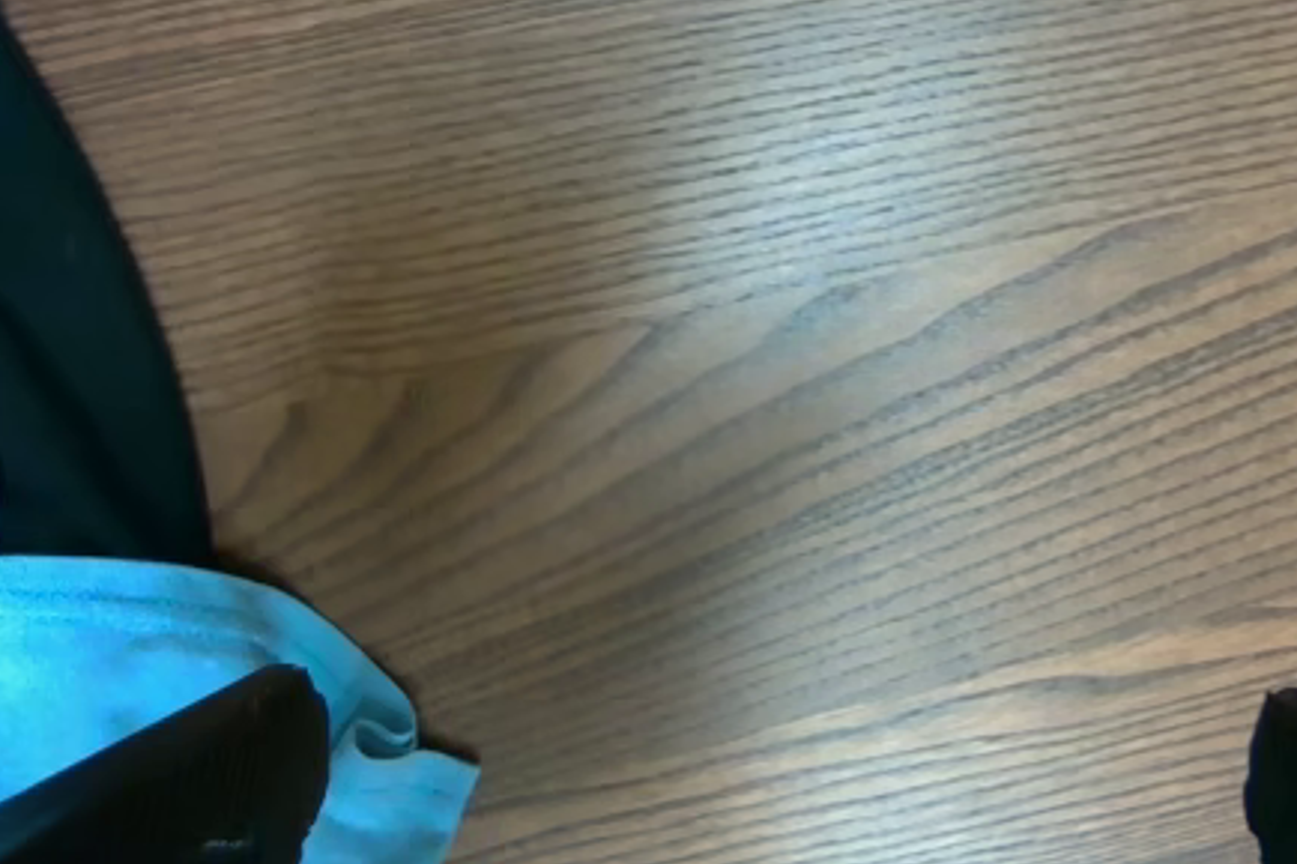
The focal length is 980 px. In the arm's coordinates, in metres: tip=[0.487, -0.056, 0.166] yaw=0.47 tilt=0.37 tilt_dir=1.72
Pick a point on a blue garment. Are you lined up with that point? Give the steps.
Blue garment: at (10, 656)
Where the gripper would land: (714, 440)
Gap right in the image ~ -0.162 m
Gap up in the image ~ -0.045 m
Image right, in the arm's axes = (cos(yaw), sin(yaw)) = (cos(0.47), sin(0.47)) = (0.892, 0.453)
Image up, in the arm's axes = (-sin(yaw), cos(yaw)) = (-0.453, 0.892)
Move = gap right * image right + gap up * image up = -0.162 * (0.892, 0.453) + (-0.045) * (-0.453, 0.892) = (-0.124, -0.114) m
Target = tip + move = (0.487, -0.056) + (-0.124, -0.114) = (0.363, -0.170) m
Distance to move = sqrt((-0.124)**2 + (-0.114)**2) = 0.168 m
Lined up (within 0.02 m)? 0.168 >= 0.02, so no
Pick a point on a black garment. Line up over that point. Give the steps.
Black garment: at (97, 494)
Where the gripper would land: (714, 440)
Gap right in the image ~ -0.149 m
Gap up in the image ~ -0.010 m
Image right, in the arm's axes = (cos(yaw), sin(yaw)) = (cos(0.47), sin(0.47)) = (0.892, 0.453)
Image up, in the arm's axes = (-sin(yaw), cos(yaw)) = (-0.453, 0.892)
Move = gap right * image right + gap up * image up = -0.149 * (0.892, 0.453) + (-0.010) * (-0.453, 0.892) = (-0.128, -0.076) m
Target = tip + move = (0.487, -0.056) + (-0.128, -0.076) = (0.359, -0.132) m
Distance to move = sqrt((-0.128)**2 + (-0.076)**2) = 0.149 m
Lined up to begin with (within 0.02 m)? 0.149 >= 0.02, so no
